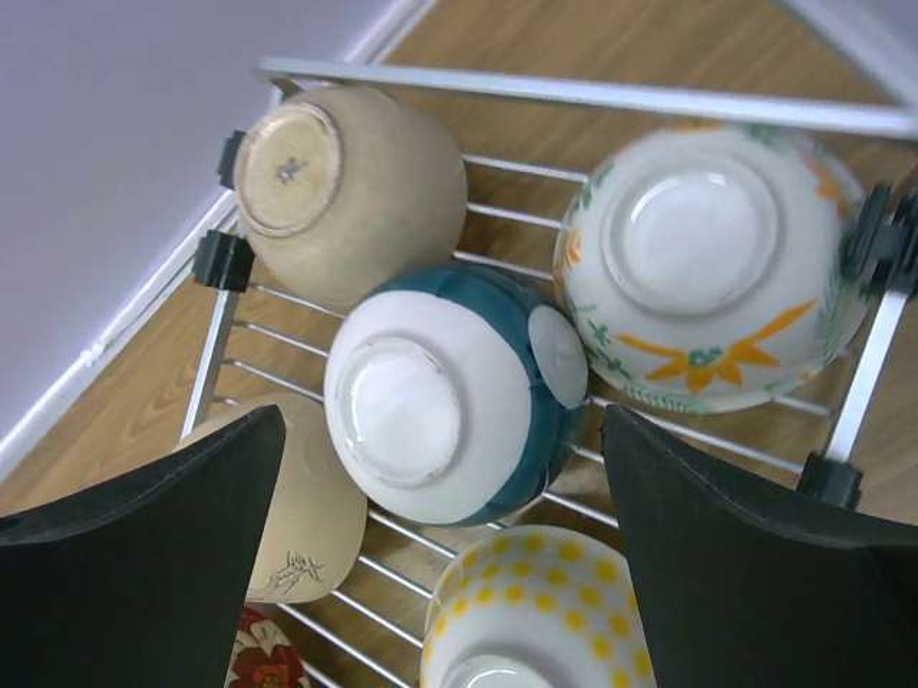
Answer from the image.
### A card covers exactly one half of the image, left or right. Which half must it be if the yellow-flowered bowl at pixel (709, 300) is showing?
Left

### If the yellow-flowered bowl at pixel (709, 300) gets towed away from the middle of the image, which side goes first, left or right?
Right

